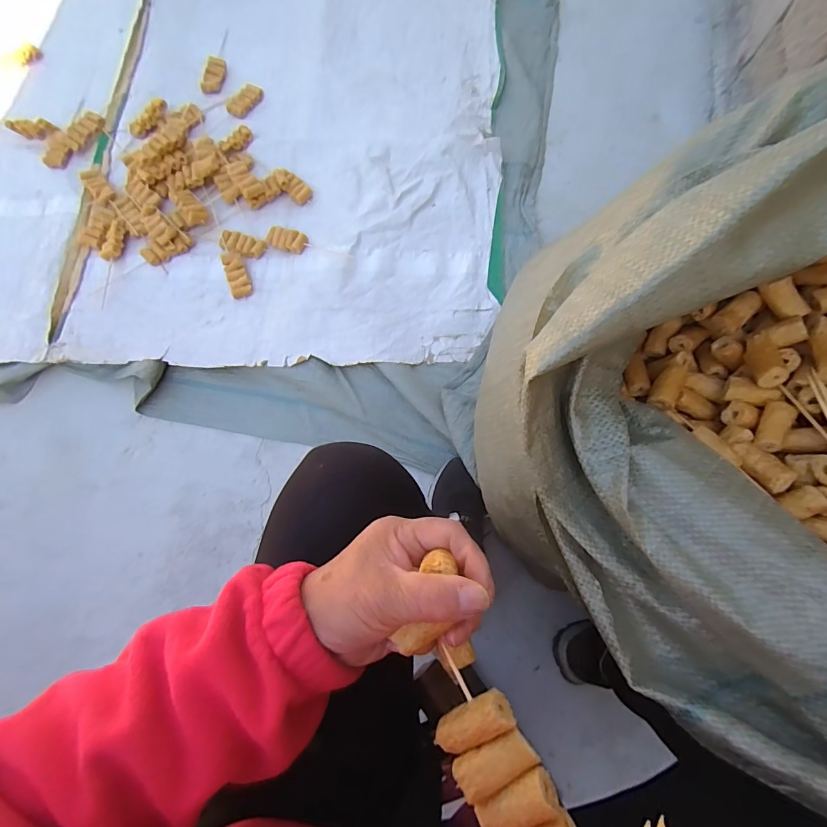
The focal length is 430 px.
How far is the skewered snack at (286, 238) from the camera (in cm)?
86.9
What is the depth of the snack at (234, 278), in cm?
86.3
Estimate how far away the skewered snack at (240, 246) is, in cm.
88.9
